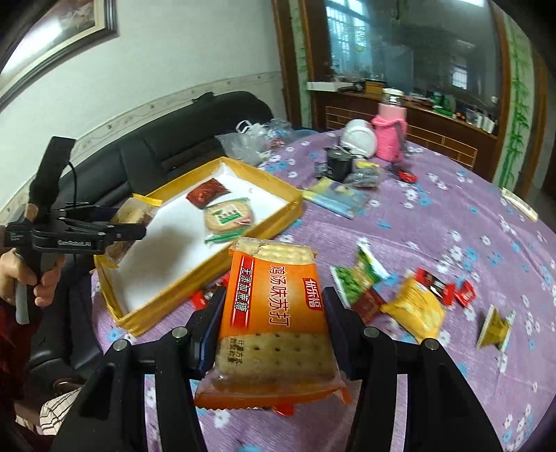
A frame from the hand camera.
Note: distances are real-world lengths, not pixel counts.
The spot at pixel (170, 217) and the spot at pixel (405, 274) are 392 millimeters apart.
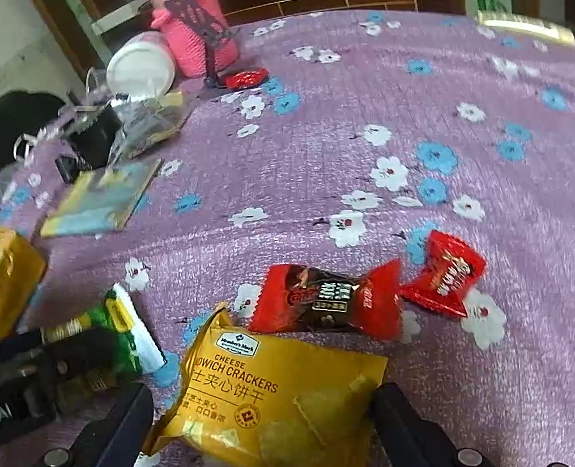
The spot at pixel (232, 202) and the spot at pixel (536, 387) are 192 millimeters apart.
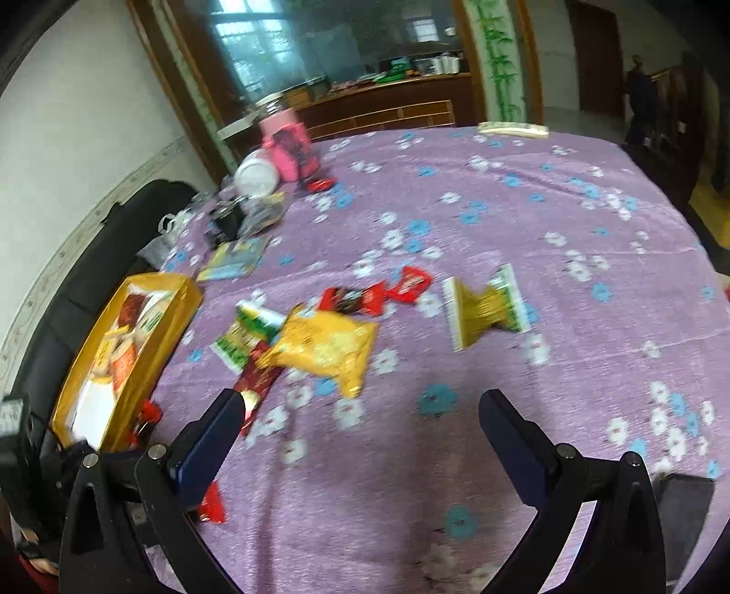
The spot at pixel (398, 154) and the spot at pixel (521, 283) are 345 millimeters apart.
